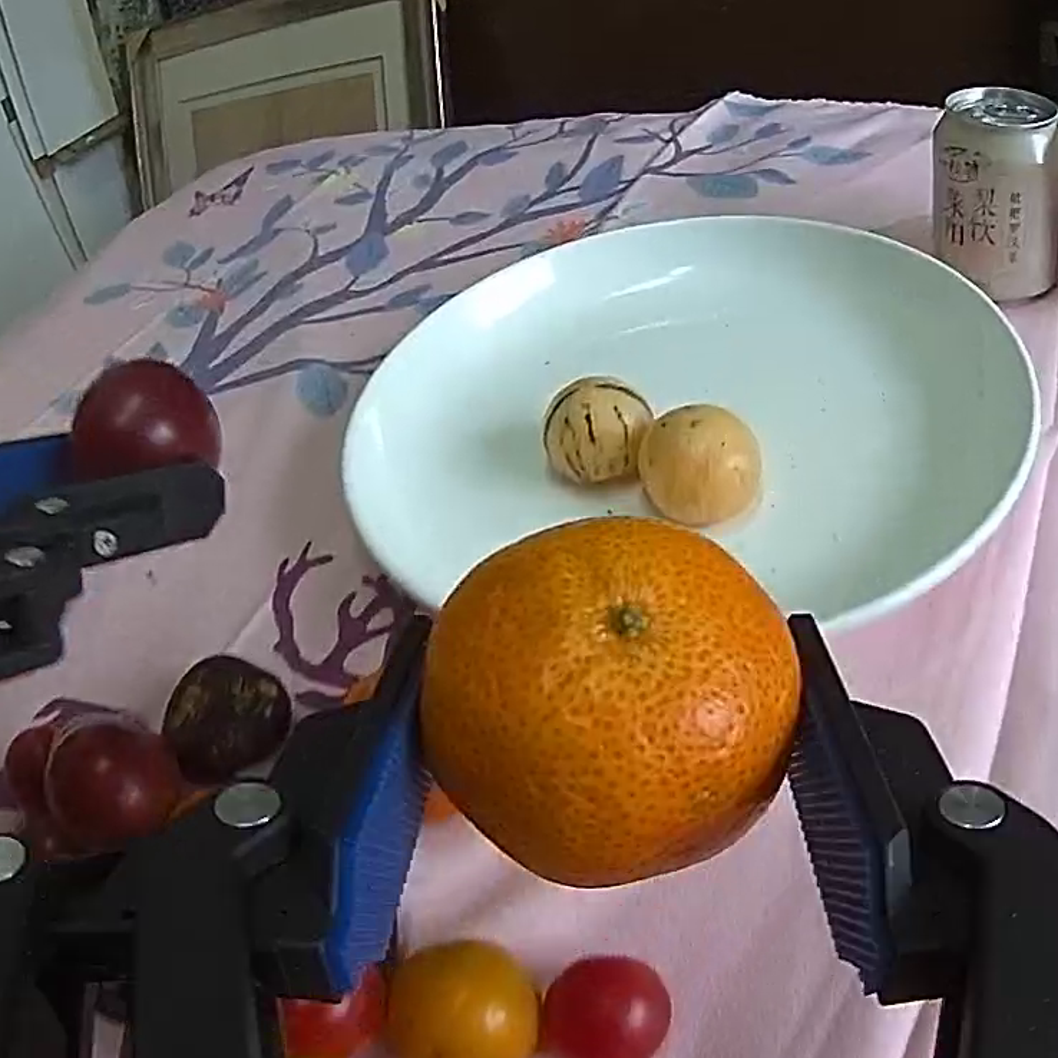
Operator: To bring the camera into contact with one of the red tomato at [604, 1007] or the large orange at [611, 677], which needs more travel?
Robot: the red tomato
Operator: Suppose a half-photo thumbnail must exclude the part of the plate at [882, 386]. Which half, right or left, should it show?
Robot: left
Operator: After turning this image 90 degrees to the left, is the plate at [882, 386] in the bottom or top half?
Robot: top
